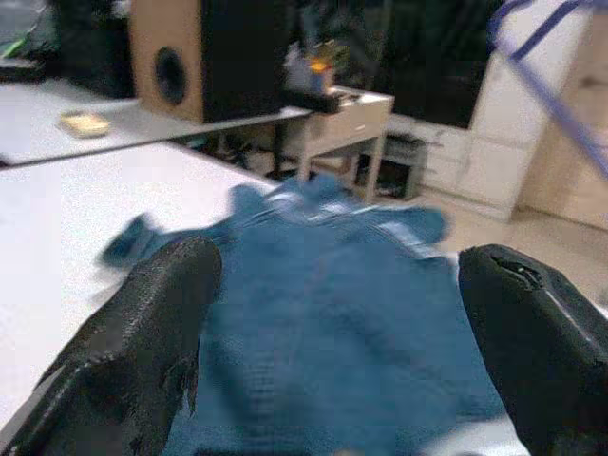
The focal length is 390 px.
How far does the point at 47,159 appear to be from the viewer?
0.532 metres

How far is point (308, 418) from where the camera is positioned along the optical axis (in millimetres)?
182

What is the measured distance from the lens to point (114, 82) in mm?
859

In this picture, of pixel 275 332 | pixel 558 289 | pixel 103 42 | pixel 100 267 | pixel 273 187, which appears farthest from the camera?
pixel 103 42

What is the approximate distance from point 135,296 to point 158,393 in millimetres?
17

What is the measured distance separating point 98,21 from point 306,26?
1.595ft

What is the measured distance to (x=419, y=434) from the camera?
207 mm

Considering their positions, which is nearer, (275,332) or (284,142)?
(275,332)

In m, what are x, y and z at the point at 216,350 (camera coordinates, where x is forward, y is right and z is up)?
(0.213, -0.049, -0.066)

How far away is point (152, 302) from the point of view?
66 millimetres

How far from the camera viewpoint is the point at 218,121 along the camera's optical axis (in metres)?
0.798

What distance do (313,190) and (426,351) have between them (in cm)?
26.6

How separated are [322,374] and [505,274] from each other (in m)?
0.149

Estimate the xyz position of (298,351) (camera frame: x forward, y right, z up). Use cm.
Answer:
(21.5, -0.4, -6.7)

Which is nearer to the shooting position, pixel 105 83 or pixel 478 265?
pixel 478 265

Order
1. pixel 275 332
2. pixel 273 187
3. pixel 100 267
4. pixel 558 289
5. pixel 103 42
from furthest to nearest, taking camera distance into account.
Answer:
pixel 103 42 > pixel 273 187 > pixel 100 267 > pixel 275 332 > pixel 558 289

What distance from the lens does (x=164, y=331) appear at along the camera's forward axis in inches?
2.69

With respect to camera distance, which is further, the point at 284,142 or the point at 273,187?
the point at 284,142

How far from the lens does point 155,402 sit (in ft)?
0.218

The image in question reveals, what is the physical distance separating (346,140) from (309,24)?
34.0 cm

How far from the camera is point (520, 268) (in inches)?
3.09

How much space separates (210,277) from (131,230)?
0.212 meters

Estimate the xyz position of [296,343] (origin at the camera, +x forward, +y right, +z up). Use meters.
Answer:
(0.219, -0.005, -0.064)
